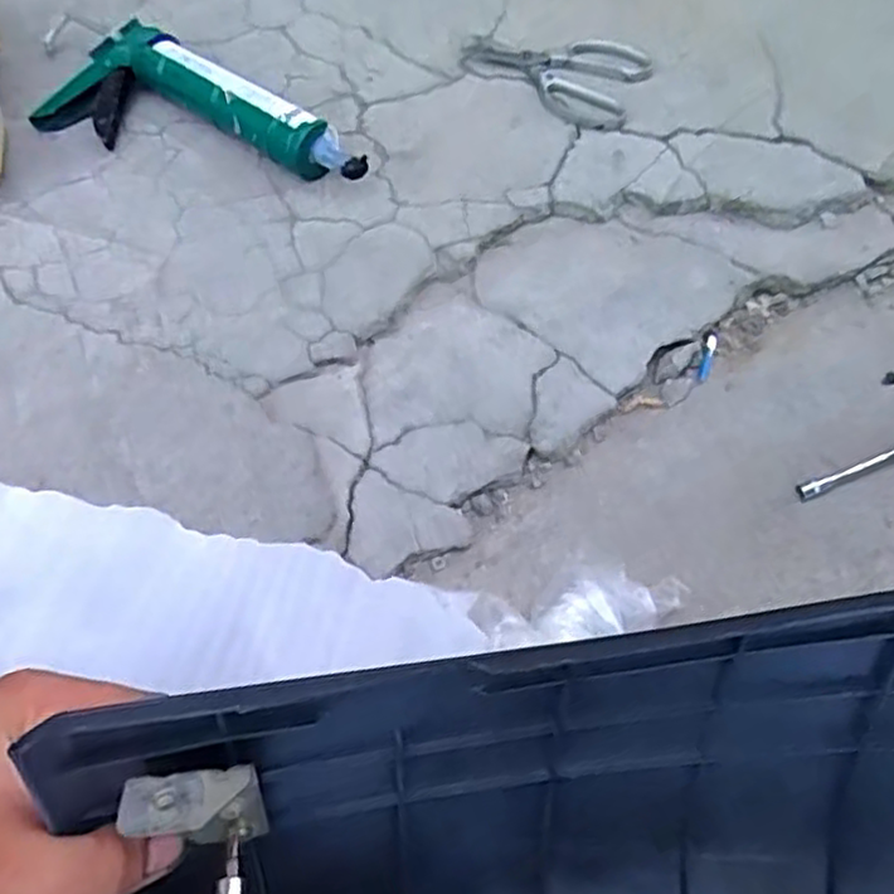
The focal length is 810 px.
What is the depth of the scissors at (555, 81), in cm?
78.1
